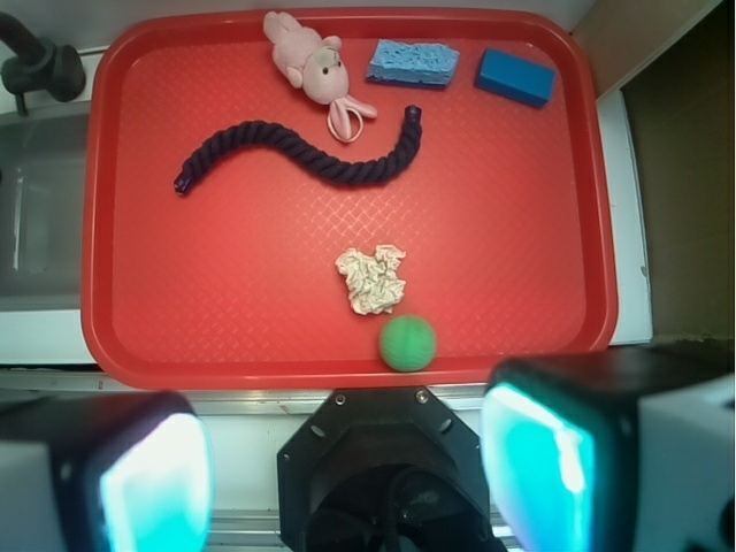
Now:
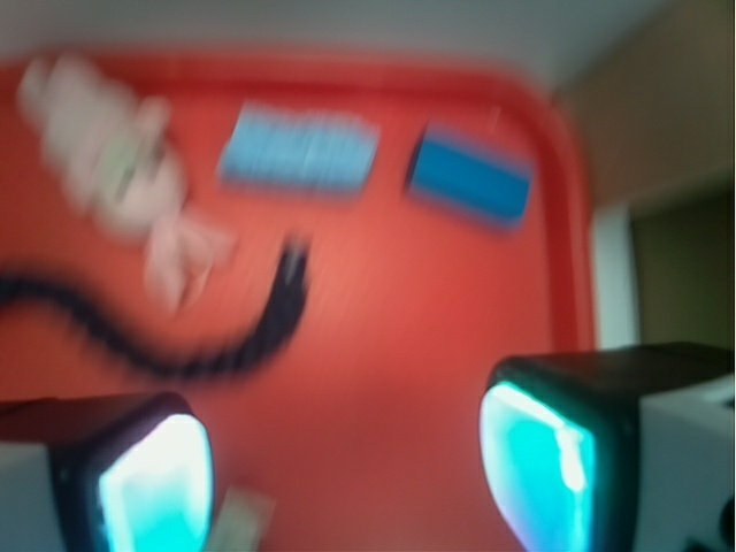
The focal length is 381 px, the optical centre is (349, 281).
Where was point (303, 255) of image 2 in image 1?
[415, 120]
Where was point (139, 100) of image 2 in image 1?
[320, 35]
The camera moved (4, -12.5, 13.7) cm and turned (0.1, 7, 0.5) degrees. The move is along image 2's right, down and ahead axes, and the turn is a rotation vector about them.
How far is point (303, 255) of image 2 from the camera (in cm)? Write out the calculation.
Match in image 1: (415, 120)
Lens distortion: small
With the camera's turn undone = (415, 120) rotated by (-0.1, -7, -0.5) degrees = (366, 123)
Shift in y = 123 - 255 = -132 px
Pixels from centre = 123 - 281 = -158 px
Depth = (focal length * move down - pixels from centre * move ahead) / shift = (381 * (-12.5) - (-158) * 13.7) / (-132) = (-4762.5 - (-2164.6)) / (-132) = -2597.9 / (-132) = 19.7 cm
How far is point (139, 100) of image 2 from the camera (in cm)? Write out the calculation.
Match in image 1: (320, 35)
Lens distortion: too large to triangulate
Depth ~ 18.5 cm
